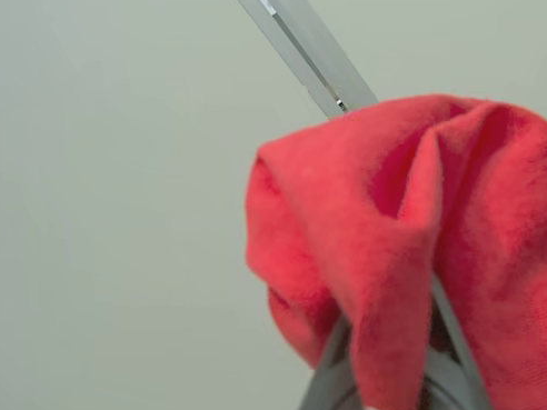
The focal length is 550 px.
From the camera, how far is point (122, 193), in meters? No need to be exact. 0.53 m
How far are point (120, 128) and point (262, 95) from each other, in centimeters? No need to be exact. 17 cm
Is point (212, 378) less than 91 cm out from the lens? Yes
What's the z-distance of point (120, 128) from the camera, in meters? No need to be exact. 0.55 m
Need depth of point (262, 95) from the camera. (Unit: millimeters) 639 mm
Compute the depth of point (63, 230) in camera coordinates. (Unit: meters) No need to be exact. 0.50 m
